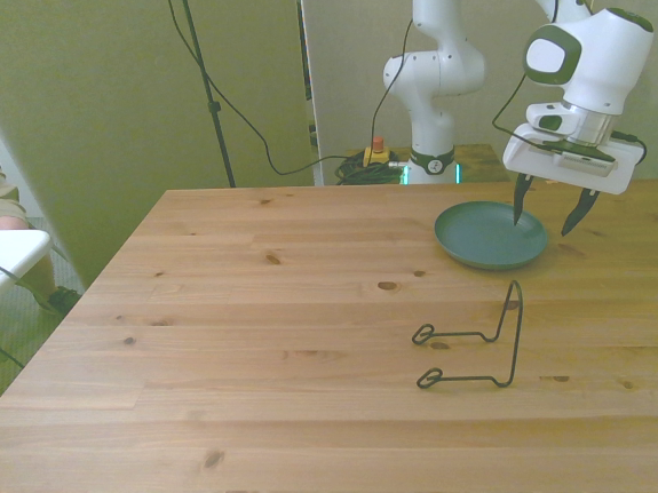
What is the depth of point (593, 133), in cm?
65.3
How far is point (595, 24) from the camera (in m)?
0.62
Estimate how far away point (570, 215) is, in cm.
76.0
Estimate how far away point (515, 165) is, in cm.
72.2
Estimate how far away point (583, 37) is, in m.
0.64
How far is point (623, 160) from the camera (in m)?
0.69
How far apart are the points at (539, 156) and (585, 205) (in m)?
0.12
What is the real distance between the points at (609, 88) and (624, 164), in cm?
13.2
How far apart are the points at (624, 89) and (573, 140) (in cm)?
9.3
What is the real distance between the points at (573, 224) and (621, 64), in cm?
26.8
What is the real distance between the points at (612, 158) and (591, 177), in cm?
4.2
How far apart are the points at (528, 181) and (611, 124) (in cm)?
14.7
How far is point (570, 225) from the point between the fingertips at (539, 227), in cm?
5.0
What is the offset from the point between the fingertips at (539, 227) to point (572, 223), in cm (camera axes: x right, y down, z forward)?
4.6, -0.6, -2.6
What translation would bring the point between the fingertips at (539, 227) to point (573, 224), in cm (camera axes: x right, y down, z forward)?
4.8, -0.4, -2.6
